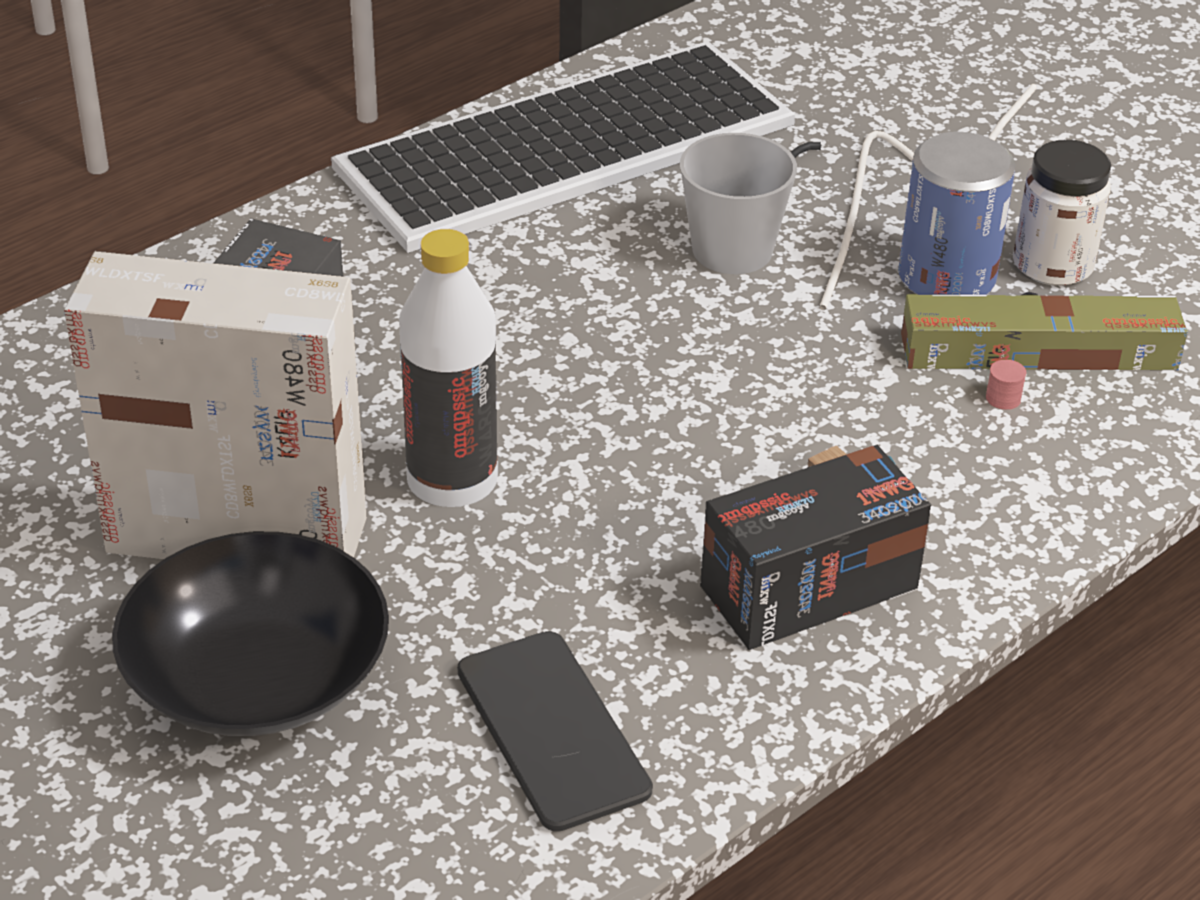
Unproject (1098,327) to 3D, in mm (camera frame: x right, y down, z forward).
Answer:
(355, -87, 1613)

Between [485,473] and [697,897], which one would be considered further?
[697,897]

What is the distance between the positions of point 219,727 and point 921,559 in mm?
456

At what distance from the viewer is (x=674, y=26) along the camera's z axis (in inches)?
78.05

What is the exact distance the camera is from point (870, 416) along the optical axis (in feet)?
5.224

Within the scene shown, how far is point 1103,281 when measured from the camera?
1716 millimetres

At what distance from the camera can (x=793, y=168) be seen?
1.683 metres

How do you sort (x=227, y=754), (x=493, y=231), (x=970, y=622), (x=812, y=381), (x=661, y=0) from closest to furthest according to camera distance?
(x=227, y=754) → (x=970, y=622) → (x=812, y=381) → (x=493, y=231) → (x=661, y=0)

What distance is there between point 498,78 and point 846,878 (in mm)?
1480

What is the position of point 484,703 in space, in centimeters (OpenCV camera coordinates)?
(-7.0, 15.4, 137.1)

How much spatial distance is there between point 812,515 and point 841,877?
88.2 centimetres

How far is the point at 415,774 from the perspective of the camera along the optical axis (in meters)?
1.339

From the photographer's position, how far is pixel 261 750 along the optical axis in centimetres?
135.1

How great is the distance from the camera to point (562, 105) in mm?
1853

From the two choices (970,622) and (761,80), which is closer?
(970,622)

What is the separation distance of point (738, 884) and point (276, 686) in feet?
2.987

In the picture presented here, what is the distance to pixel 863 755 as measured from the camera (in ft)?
4.509
